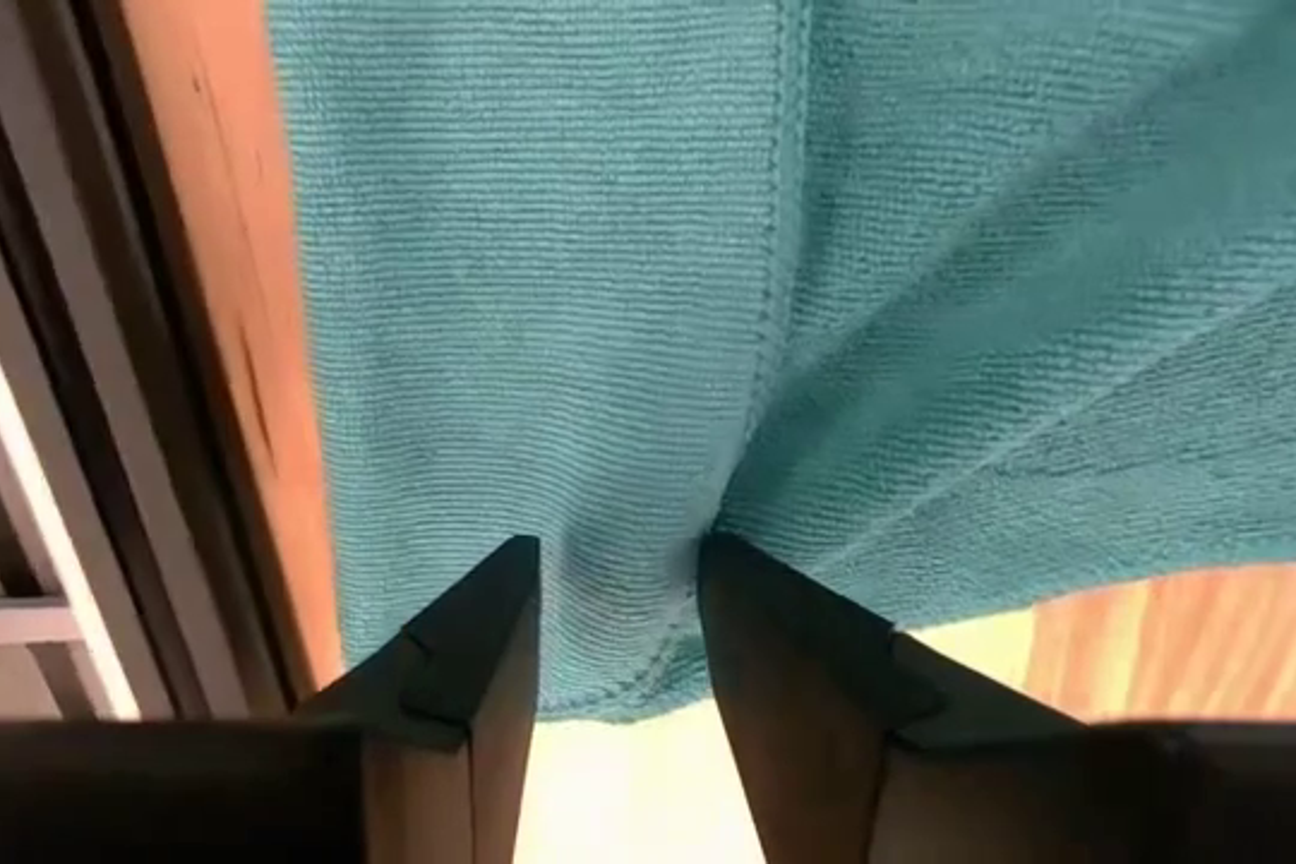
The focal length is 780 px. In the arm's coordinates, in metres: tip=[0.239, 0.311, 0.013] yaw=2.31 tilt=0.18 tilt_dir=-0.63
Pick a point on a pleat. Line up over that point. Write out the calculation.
Pleat: at (728, 490)
Spot straight below the gripper: (633, 561)
Offset right in the picture: about 0.013 m
Offset up in the picture: about 0.010 m
Picture right, in the arm's axes = (cos(yaw), sin(yaw)) = (cos(2.31), sin(2.31)) = (-0.674, 0.739)
Picture up, in the arm's axes = (-sin(yaw), cos(yaw)) = (-0.739, -0.674)
Move = offset right * picture right + offset up * picture up = 0.013 * (-0.674, 0.739) + 0.010 * (-0.739, -0.674) = (-0.016, 0.003) m
Goal = tip + move = (0.239, 0.311) + (-0.016, 0.003) = (0.223, 0.314) m
Length of the move = sqrt((-0.016)^2 + 0.003^2) = 0.016 m
Lined up before moving (within 0.02 m)? 0.016 < 0.02, so yes
